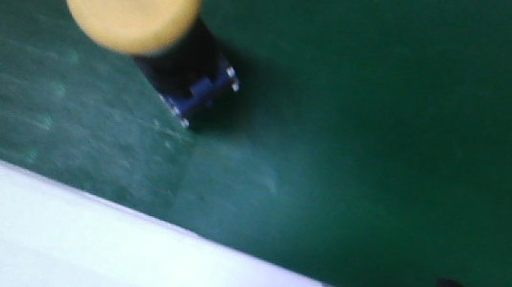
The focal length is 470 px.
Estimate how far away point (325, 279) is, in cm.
19.7
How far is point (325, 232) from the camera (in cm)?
19.9
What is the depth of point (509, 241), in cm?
20.0
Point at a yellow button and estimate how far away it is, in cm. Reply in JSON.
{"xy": [135, 14], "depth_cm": 12.9}
